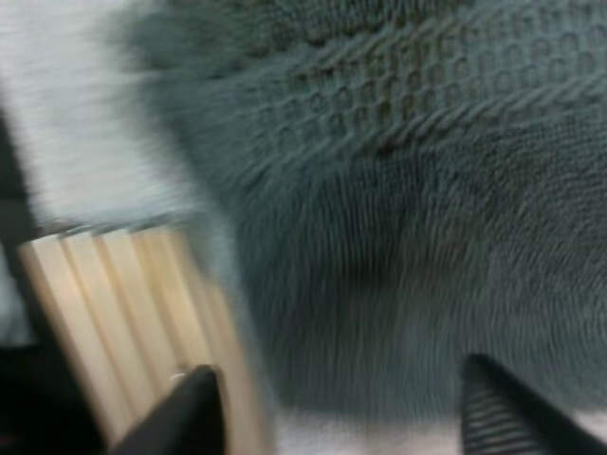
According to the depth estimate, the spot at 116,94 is 7.4 inches from the camera.
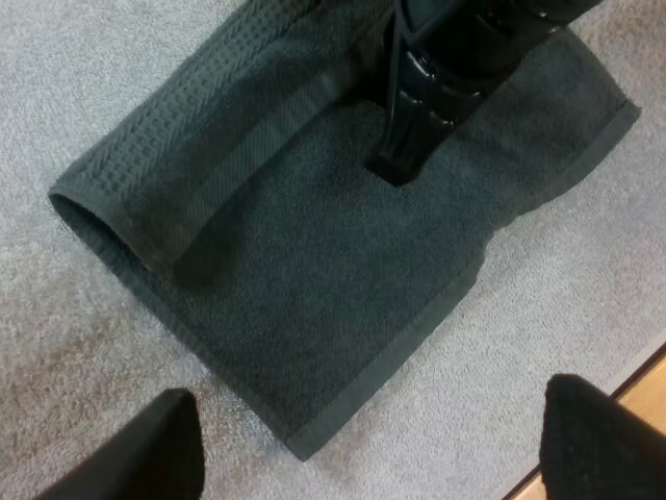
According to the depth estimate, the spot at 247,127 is 13.4 inches from the camera.
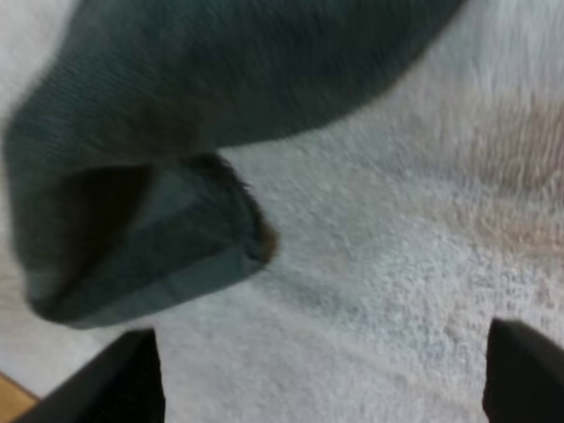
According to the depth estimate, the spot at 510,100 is 7.9 inches from the camera.
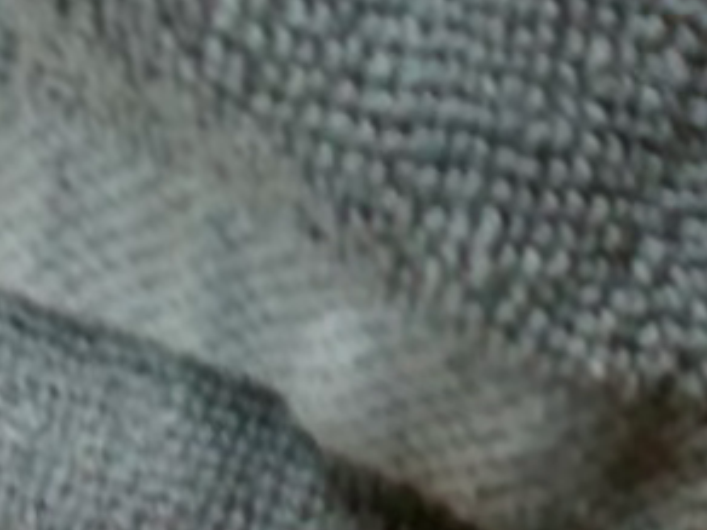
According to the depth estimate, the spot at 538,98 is 4.3 inches from the camera.
